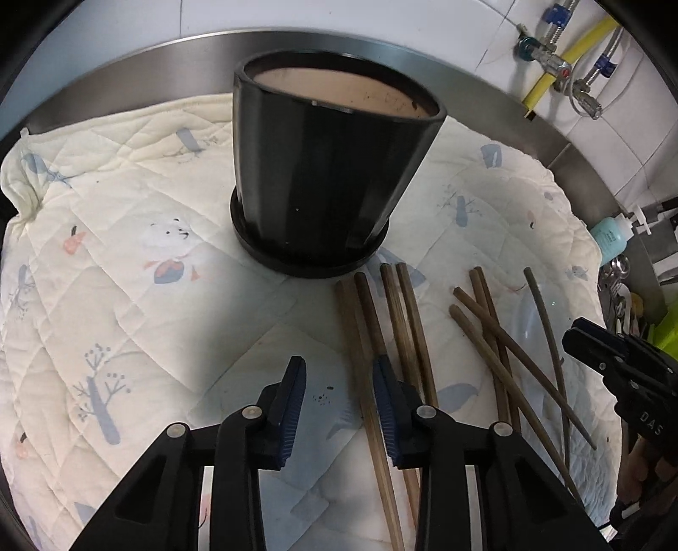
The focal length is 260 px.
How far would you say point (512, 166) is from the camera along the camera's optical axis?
294 millimetres

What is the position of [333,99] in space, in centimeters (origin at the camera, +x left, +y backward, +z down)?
(0.4, -12.6, -11.8)

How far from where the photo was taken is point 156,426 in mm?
105

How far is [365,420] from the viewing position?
13.3 cm

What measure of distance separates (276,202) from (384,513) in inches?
7.12

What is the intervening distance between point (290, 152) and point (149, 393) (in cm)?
14.3

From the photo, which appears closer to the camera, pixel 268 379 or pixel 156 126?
pixel 268 379

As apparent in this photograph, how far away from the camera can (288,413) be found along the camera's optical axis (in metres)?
0.081

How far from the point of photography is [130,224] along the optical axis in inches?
5.80

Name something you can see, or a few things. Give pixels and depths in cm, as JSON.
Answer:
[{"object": "cloth", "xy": [127, 297], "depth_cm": 12.8}]

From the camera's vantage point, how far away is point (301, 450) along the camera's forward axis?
12.0 cm

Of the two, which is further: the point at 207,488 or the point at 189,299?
the point at 189,299

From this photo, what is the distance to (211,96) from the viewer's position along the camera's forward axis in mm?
162

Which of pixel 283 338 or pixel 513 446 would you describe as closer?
pixel 513 446

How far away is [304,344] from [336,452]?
0.210 feet

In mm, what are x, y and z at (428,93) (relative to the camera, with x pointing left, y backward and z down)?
(-49, -107, -111)

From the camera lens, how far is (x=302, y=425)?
5.00 inches

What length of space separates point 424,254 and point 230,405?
0.559 feet
